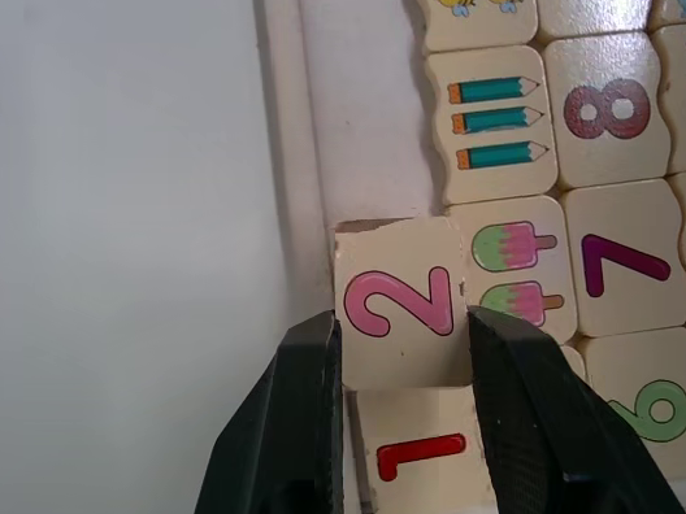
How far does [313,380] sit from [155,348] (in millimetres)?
64

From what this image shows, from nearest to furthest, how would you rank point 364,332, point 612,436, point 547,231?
point 612,436, point 364,332, point 547,231

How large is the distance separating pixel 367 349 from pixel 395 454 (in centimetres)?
3.6

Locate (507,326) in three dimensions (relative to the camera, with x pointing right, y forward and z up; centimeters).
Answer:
(2.9, 8.7, -1.2)

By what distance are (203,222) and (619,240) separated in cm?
10.1

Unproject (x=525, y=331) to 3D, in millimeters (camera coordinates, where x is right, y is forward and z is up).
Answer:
(30, 84, -12)

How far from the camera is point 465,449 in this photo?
0.121 m

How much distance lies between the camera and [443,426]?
4.76 inches

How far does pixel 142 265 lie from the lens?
0.404ft

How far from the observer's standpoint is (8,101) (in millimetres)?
123

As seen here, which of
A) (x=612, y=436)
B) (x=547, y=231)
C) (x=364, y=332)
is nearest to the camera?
(x=612, y=436)

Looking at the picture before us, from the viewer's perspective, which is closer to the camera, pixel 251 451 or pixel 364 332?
pixel 251 451

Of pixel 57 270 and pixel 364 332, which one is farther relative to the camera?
pixel 57 270

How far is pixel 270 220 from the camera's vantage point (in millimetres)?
124

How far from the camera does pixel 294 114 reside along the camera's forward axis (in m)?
0.123

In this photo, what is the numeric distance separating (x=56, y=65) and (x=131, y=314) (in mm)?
62

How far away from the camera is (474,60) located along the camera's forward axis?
0.400 ft

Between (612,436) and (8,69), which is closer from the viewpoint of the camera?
(612,436)

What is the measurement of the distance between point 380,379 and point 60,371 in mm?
78

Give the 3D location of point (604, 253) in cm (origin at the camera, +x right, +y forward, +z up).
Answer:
(6.4, 12.2, 0.1)

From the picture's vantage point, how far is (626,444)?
0.200ft

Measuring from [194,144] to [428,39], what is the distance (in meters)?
0.061

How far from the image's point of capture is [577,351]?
0.122 metres
